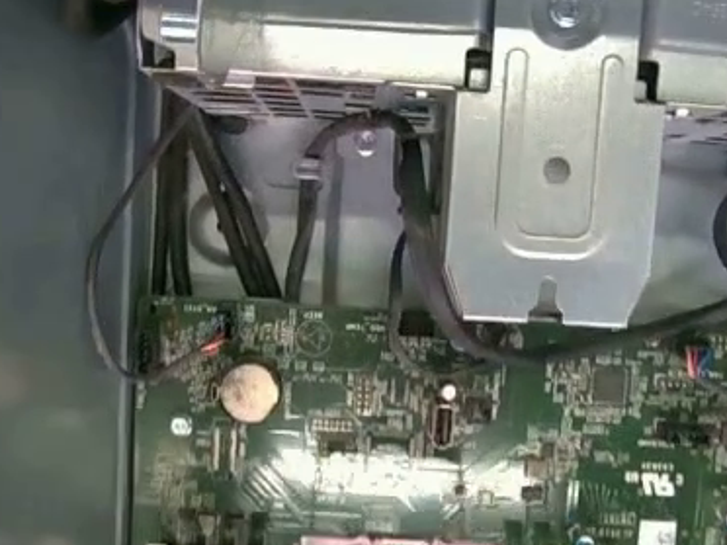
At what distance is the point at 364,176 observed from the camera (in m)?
0.277

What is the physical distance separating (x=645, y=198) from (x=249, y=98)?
0.115 metres

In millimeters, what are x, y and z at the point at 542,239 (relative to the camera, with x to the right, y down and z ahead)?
(42, -8, 181)

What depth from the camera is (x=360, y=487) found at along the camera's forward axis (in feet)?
0.892

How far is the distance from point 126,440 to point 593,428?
16.3cm

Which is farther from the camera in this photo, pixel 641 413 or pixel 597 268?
pixel 641 413

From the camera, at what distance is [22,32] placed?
0.171 meters

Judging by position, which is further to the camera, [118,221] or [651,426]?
[651,426]

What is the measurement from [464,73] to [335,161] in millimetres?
101

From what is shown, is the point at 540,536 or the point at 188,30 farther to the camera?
the point at 540,536

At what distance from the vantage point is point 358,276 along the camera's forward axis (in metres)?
0.280

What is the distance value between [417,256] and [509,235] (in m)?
0.024

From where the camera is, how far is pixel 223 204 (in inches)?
10.69

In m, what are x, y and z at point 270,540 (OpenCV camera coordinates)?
(-0.033, 0.095, 0.274)

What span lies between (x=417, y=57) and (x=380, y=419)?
0.443 feet

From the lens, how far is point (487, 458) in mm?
271

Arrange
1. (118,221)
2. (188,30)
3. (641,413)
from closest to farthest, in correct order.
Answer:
(188,30) → (118,221) → (641,413)

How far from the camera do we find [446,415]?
10.07 inches

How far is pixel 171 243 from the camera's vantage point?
0.279m

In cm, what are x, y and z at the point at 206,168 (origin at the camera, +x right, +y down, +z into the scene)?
(-5.4, -3.6, 26.9)

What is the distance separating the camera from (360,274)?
0.280 meters

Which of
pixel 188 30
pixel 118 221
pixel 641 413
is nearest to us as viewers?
pixel 188 30

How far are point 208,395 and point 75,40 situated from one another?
0.124 m
